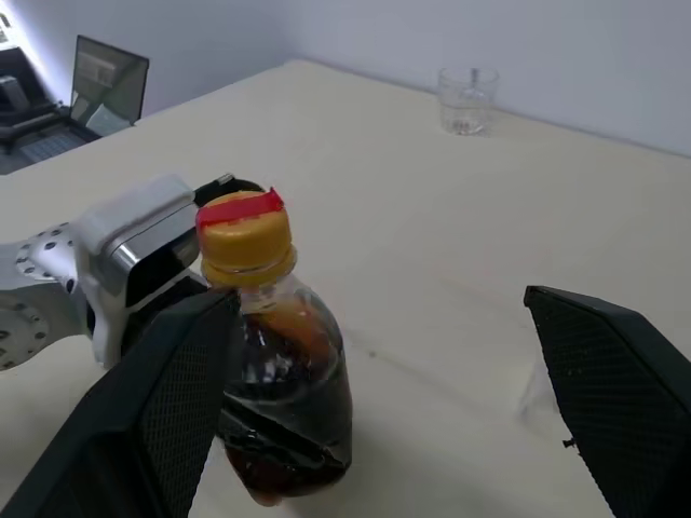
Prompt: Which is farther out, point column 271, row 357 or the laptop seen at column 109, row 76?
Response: The laptop seen at column 109, row 76

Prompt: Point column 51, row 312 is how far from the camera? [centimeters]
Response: Approx. 21.5 cm

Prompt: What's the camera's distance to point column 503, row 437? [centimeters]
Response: Approx. 27.1 cm

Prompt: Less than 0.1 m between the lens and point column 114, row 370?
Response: Yes

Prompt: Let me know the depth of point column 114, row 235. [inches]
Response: Approx. 5.8 in

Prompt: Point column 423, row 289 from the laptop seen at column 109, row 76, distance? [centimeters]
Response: Approx. 91.3 cm

